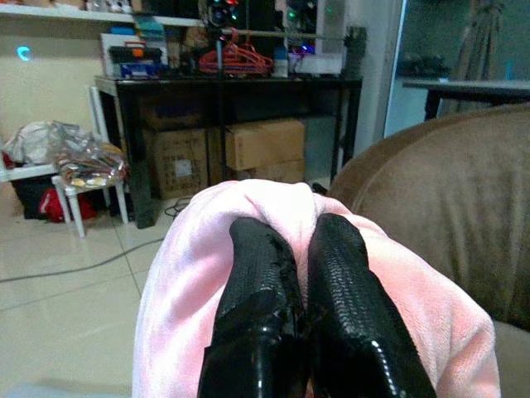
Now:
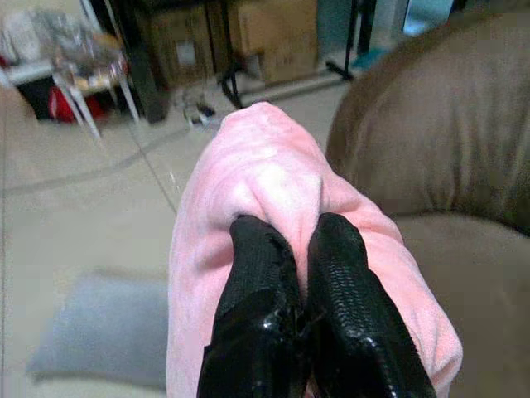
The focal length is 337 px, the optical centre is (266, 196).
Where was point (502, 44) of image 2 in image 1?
[475, 141]
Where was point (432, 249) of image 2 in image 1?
hidden
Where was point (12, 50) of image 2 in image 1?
[21, 153]
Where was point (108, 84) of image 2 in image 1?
[103, 184]
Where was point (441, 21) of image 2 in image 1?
[419, 125]
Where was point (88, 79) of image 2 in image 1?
[85, 179]
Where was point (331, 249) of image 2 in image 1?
on the gripper
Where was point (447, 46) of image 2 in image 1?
[427, 141]
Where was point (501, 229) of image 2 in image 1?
[512, 330]
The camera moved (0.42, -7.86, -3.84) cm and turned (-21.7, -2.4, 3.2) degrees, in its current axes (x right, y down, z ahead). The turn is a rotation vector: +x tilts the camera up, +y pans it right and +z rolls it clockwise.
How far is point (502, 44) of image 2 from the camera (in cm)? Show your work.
Match in image 1: (475, 141)
Lens distortion: small
Corrected for the turn = (475, 141) rotated by (21.7, 2.4, -3.2) degrees = (523, -26)
Parallax in y = -26 - 44 = -70 px
Pixels from centre = -26 - 196 = -222 px
Depth = (focal length · move down - pixels from centre · move ahead) / parallax = (337 · (-7.86) - (-222) · (-3.84)) / (-70) = (-2648.82 - 852.48) / (-70) = -3501.3 / (-70) = 50.0 cm
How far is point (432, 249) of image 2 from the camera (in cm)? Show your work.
Match in image 1: hidden, so can't triangulate
Depth ≈ 55.7 cm
